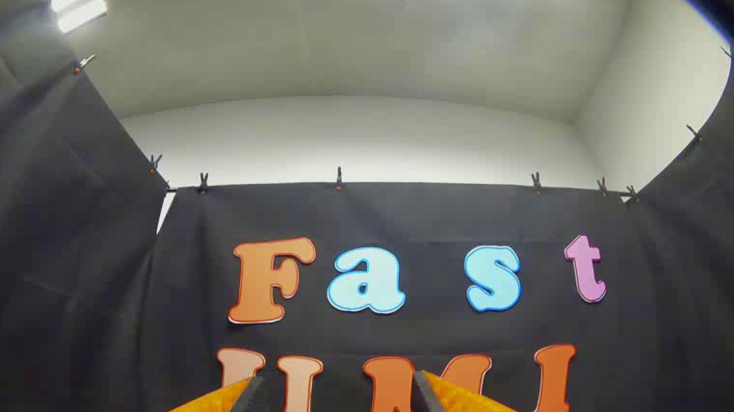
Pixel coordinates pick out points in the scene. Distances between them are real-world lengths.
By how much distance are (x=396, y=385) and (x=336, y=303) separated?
0.297 meters

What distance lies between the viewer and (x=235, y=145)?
7.283ft

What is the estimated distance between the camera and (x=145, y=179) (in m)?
0.896

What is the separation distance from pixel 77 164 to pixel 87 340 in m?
0.530

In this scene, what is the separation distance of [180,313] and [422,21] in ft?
8.139

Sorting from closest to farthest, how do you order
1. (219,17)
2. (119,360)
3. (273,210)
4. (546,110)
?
(119,360) < (273,210) < (219,17) < (546,110)

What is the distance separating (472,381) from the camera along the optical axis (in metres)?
0.641

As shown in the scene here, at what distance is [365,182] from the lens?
1079 millimetres

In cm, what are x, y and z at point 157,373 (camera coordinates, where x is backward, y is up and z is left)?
(-59.1, -52.6, 58.1)

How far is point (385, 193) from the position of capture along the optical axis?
103.6 cm

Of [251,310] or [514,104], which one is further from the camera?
[514,104]

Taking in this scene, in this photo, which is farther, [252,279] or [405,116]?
[405,116]

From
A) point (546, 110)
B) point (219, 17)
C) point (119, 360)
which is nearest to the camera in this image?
point (119, 360)

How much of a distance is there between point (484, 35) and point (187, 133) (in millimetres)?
2631

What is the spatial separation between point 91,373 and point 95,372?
16mm

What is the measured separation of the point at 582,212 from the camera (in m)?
0.973

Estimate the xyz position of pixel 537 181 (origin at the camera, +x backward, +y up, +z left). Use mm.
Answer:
(-1094, 127, -678)

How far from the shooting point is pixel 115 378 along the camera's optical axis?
1.564ft

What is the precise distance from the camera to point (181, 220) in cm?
95.3

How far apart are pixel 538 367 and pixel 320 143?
205.6cm

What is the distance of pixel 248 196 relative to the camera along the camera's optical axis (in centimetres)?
104.4

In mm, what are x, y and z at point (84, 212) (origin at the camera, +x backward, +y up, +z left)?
(-554, 9, 731)
